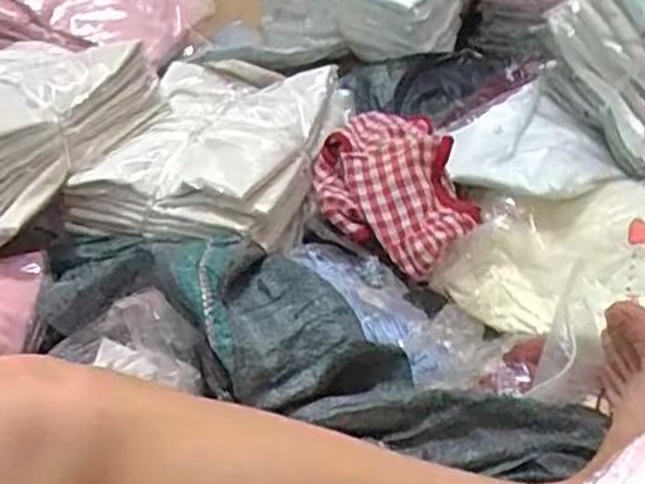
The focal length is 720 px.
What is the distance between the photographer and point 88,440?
16.62 inches

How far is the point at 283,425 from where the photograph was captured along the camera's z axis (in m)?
0.48

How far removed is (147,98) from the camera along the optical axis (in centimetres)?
82.5

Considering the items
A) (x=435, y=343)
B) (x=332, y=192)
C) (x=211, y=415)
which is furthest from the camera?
(x=332, y=192)

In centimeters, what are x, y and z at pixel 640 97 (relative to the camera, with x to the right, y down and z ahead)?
(32.3, -14.7, 74.1)

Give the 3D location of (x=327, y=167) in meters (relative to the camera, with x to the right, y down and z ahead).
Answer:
(0.005, -0.080, 0.784)

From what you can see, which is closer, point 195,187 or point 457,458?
point 457,458

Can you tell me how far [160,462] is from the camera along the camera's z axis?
433mm

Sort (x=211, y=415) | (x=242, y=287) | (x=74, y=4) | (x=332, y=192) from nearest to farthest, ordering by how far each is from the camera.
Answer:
1. (x=211, y=415)
2. (x=242, y=287)
3. (x=332, y=192)
4. (x=74, y=4)

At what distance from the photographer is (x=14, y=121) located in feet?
2.25

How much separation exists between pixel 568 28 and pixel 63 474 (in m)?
0.65

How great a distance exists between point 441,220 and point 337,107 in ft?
0.80

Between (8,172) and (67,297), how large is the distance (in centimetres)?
16.1

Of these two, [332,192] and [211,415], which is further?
[332,192]

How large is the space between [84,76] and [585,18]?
1.716ft

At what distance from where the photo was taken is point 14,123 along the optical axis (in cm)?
68.7

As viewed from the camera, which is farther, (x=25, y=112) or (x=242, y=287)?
(x=25, y=112)

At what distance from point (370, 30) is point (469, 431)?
0.69 m

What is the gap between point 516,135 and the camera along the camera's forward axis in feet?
2.67

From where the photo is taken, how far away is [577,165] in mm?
769

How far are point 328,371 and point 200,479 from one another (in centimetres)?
13.4

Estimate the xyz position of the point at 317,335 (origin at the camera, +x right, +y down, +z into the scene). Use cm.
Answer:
(-0.4, 6.9, 54.0)

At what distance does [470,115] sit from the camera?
86.3cm
